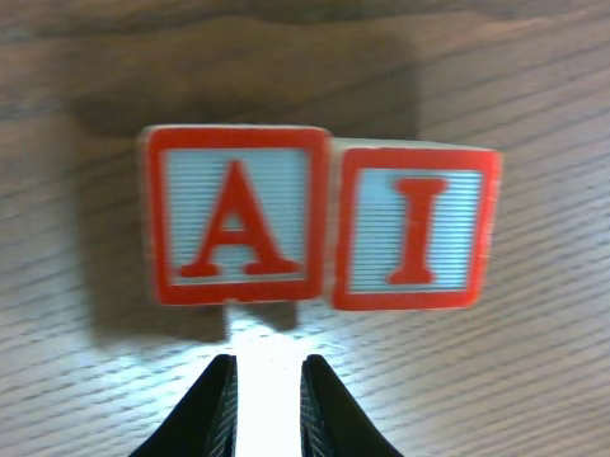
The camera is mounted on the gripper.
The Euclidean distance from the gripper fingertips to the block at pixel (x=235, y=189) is 5 centimetres.
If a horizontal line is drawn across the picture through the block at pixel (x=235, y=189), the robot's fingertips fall below it.
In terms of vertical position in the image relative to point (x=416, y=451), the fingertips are further up.
